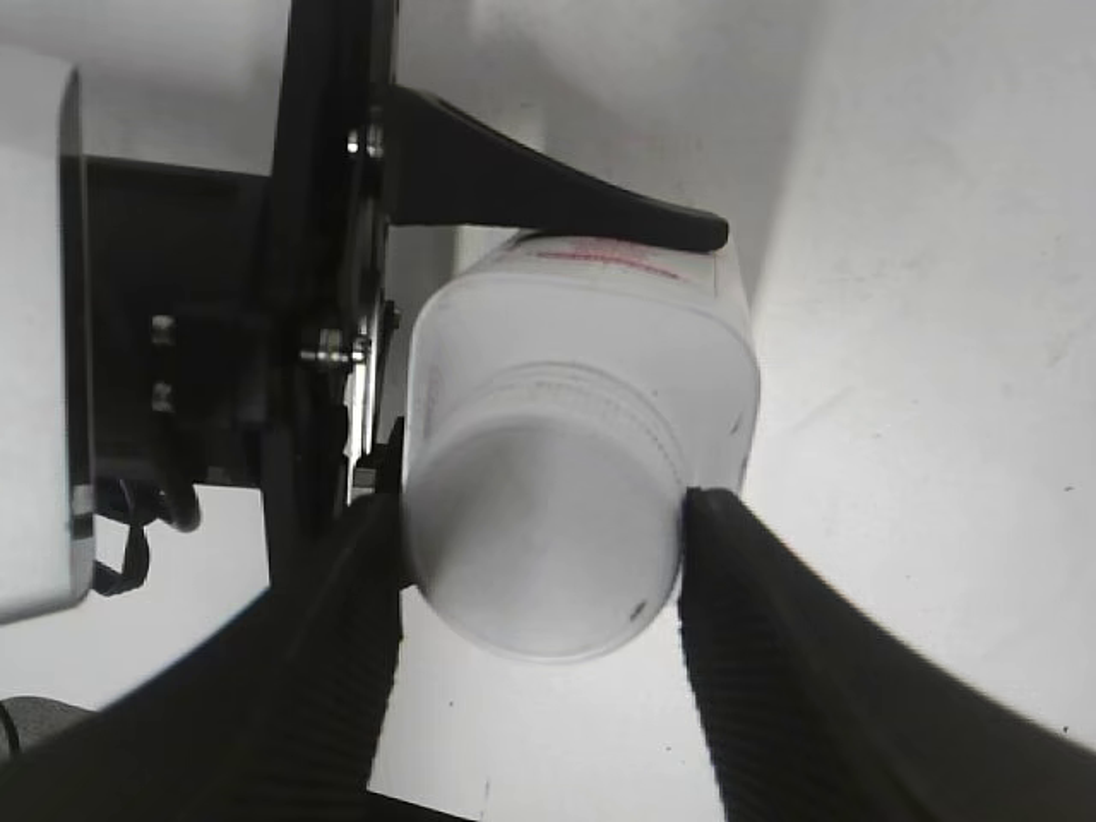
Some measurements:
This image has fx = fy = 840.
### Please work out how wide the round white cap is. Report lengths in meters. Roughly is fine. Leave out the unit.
0.04

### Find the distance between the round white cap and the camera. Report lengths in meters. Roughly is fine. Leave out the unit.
0.12

